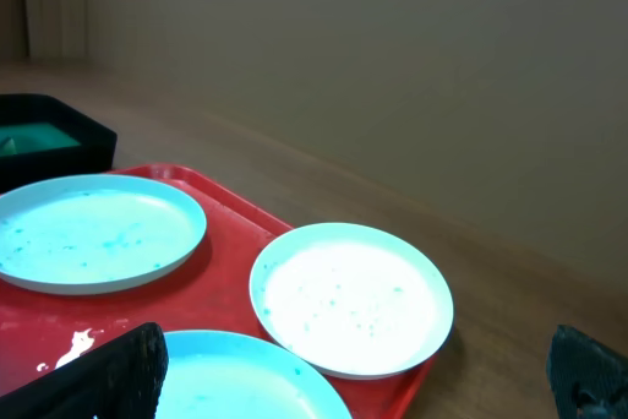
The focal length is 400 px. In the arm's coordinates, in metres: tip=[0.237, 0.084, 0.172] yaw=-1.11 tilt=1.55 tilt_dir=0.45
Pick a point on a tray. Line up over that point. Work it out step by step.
Tray: pixel (27, 325)
Where the gripper would land: below the image
Offset right in the image ≈ -0.193 m
Offset up in the image ≈ 0.139 m
Image right, in the arm's axes = (cos(yaw), sin(yaw)) = (cos(-1.11), sin(-1.11)) = (0.445, -0.896)
Image up, in the arm's axes = (-sin(yaw), cos(yaw)) = (0.896, 0.445)
Move = offset right × image right + offset up × image up = -0.193 × (0.445, -0.896) + 0.139 × (0.896, 0.445) = (0.039, 0.235) m
Goal = tip + move = (0.237, 0.084) + (0.039, 0.235) = (0.276, 0.319) m
Length of the move = √(0.039² + 0.235²) = 0.238 m
Lined up to begin with (within 0.02 m)? 0.238 ≥ 0.02, so no
